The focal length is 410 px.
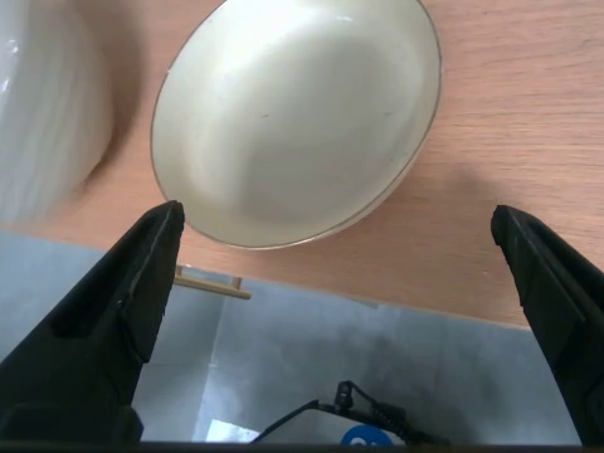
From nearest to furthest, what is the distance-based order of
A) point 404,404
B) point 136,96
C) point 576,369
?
1. point 576,369
2. point 136,96
3. point 404,404

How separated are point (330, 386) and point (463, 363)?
0.297m

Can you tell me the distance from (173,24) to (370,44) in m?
0.176

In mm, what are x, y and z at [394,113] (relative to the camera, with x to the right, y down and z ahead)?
(47, -57, 208)

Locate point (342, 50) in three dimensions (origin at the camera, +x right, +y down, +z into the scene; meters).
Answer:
(0.022, -0.094, 0.220)

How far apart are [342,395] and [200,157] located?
0.788 m

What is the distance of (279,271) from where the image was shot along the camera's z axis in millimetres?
205

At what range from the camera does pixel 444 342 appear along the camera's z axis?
84.8 cm

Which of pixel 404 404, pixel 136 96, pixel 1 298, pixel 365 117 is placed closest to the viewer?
pixel 365 117

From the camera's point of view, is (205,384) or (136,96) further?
(205,384)

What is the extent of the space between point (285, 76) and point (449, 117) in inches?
3.69

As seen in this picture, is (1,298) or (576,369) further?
(1,298)

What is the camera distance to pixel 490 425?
0.785m

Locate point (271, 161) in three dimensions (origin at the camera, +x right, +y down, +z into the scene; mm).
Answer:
(-17, -36, 229)

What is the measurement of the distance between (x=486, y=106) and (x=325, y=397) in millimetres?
860

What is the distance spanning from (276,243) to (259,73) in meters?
0.107

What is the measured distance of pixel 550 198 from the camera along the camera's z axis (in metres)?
0.170

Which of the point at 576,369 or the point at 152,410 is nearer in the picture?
the point at 576,369

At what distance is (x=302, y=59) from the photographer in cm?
22.9

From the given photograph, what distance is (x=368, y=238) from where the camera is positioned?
194 mm

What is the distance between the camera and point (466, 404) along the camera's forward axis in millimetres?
810

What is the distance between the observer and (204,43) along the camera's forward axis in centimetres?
22.6

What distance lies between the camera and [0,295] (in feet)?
1.889
